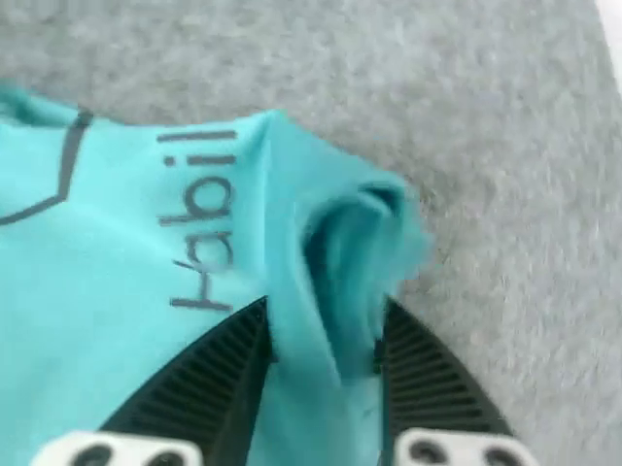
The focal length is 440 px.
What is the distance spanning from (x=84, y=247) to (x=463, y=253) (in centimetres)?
15.1

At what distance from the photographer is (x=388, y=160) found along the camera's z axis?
0.177m

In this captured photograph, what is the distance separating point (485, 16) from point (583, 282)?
14.7 centimetres

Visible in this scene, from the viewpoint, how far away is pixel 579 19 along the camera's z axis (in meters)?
0.207

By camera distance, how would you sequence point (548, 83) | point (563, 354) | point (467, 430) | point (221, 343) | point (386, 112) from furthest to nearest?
point (563, 354)
point (548, 83)
point (386, 112)
point (221, 343)
point (467, 430)

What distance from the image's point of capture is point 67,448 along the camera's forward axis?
0.070 meters

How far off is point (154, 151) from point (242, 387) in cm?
7.4

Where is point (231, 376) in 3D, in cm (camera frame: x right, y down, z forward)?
(-2.0, 3.2, 9.7)

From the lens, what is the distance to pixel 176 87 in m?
0.141

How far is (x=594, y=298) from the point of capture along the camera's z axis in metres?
0.241

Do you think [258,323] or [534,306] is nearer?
[258,323]

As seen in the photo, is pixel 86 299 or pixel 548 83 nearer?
pixel 86 299

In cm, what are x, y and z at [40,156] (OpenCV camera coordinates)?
(-7.8, -2.1, 12.2)

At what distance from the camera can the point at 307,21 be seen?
155mm

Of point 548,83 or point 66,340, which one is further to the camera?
point 548,83

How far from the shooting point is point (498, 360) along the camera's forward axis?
0.218m

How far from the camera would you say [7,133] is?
0.387 feet

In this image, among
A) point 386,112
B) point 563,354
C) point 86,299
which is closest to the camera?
point 86,299

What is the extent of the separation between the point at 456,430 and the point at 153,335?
96 millimetres

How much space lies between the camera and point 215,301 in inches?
5.46

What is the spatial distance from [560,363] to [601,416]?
0.058 meters

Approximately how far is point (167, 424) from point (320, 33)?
134 millimetres

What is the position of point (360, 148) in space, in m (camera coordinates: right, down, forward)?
(0.015, -0.033, 0.171)
